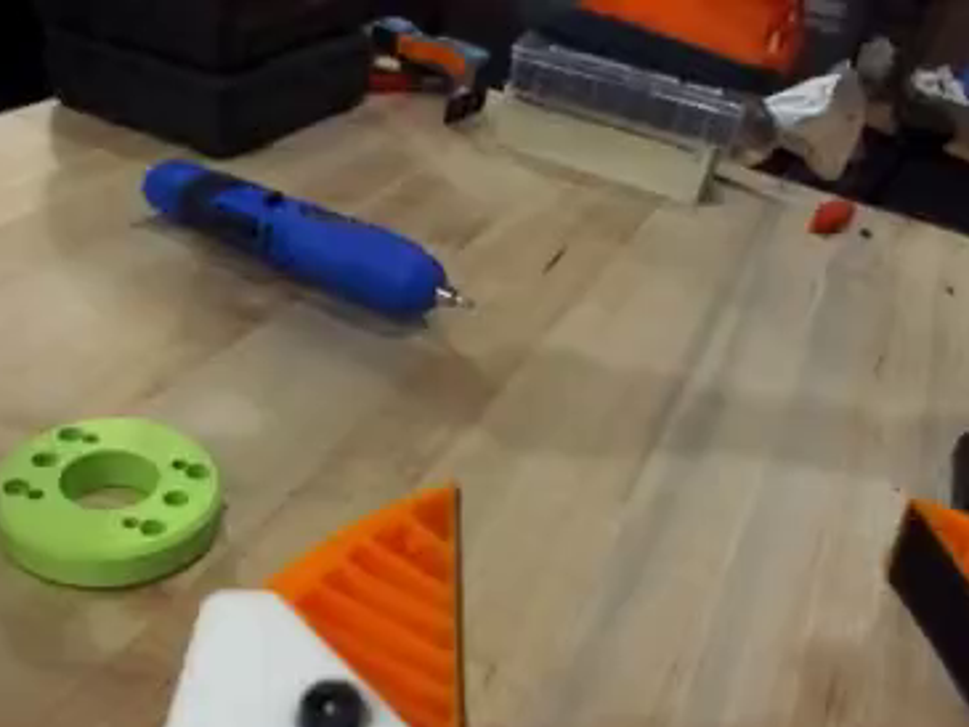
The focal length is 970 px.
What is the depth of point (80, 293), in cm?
54.1
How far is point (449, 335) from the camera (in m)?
0.57
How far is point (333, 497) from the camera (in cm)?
43.7
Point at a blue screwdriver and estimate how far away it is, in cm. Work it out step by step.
Position in the image: (333, 250)
Endpoints: (294, 277), (321, 207)
Apparent size = sqrt((321 - 294)**2 + (277 - 207)**2) = 75 px
Physical size ~ 4.4 cm
Distance = focal length * physical size / apparent size = 970 * 4.4 / 75 = 56.9 cm
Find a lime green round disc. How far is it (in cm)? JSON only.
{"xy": [107, 489], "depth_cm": 41.3}
